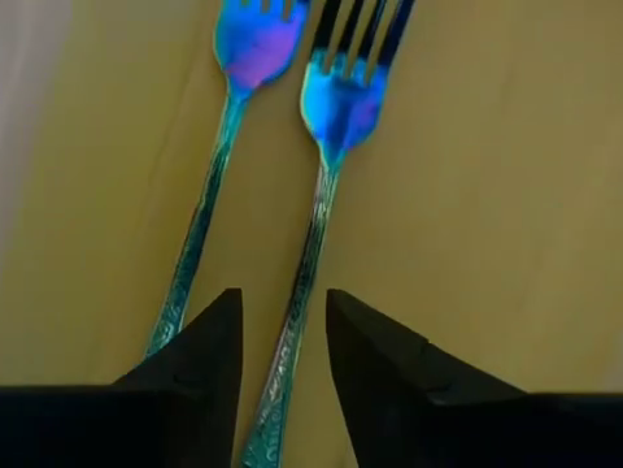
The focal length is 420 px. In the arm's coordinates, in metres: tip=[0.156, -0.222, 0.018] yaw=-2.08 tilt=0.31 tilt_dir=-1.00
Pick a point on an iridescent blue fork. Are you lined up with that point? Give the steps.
Iridescent blue fork: pixel (256, 37)
Spot straight below the gripper: (271, 288)
Offset right in the picture ≈ -0.006 m
Offset up in the picture ≈ 0.078 m
Picture right, in the arm's axes = (cos(yaw), sin(yaw)) = (cos(-2.08), sin(-2.08)) = (-0.487, -0.873)
Picture up, in the arm's axes = (-sin(yaw), cos(yaw)) = (0.873, -0.487)
Move = offset right × picture right + offset up × picture up = -0.006 × (-0.487, -0.873) + 0.078 × (0.873, -0.487) = (0.071, -0.033) m
Target = tip + move = (0.156, -0.222) + (0.071, -0.033) = (0.227, -0.255) m
Length of the move = √(0.071² + (-0.033)²) = 0.078 m
Lined up (within 0.02 m)? 0.078 ≥ 0.02, so no
